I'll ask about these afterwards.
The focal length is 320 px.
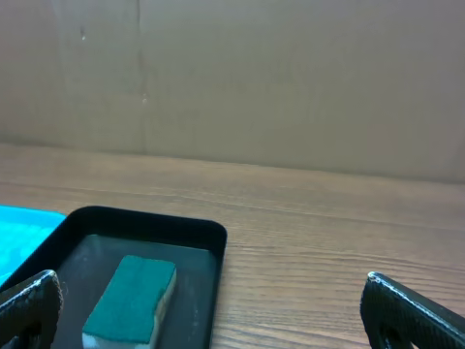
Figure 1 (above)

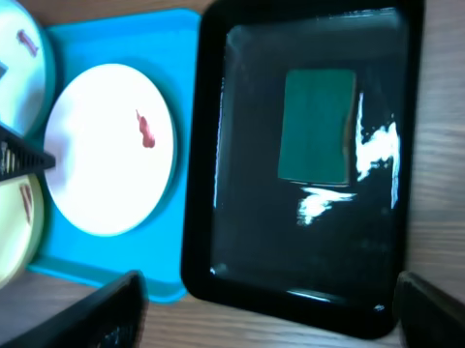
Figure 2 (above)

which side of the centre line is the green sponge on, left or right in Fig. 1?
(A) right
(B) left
(B) left

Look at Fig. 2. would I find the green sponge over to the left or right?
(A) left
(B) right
(B) right

